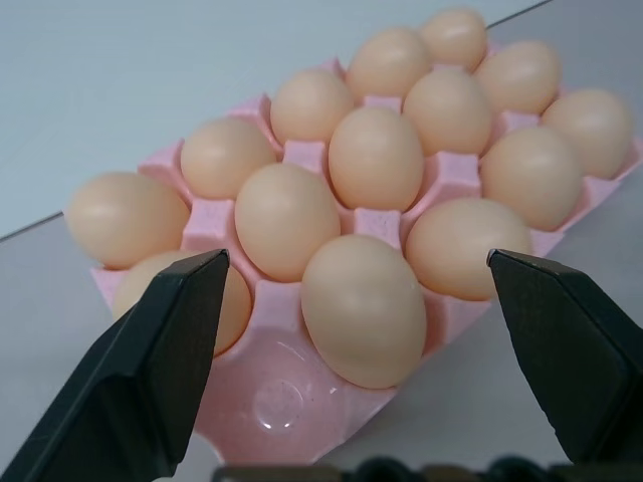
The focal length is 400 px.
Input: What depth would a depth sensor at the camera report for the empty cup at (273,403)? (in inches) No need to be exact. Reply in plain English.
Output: 5 in.
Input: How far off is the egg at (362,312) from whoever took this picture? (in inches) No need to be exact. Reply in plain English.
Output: Estimated at 5 in.
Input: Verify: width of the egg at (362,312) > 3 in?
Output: no
